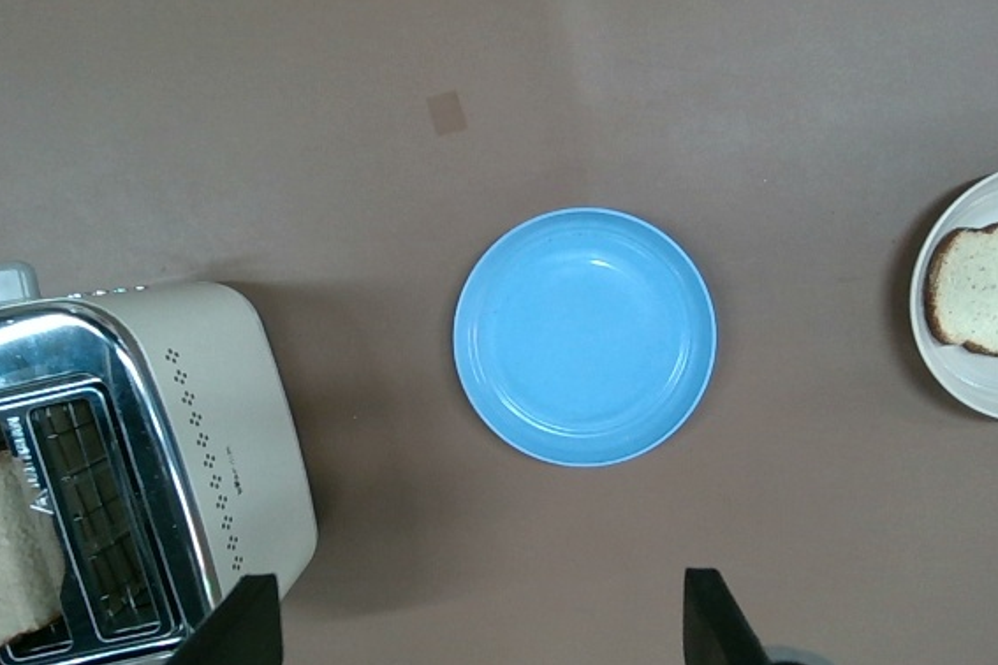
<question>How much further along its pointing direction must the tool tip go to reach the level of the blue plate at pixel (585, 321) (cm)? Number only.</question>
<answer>37.2</answer>
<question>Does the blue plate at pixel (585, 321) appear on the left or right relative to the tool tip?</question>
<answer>right</answer>
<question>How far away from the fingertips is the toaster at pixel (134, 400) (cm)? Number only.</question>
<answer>28.8</answer>
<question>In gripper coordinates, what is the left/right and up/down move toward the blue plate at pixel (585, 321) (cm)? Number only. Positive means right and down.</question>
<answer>(5.2, -3.5)</answer>
